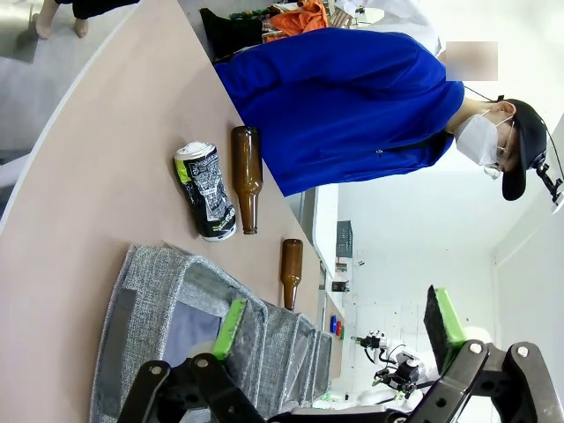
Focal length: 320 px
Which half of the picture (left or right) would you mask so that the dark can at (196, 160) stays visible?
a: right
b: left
a
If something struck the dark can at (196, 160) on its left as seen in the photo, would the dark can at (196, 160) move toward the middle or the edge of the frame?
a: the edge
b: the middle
b
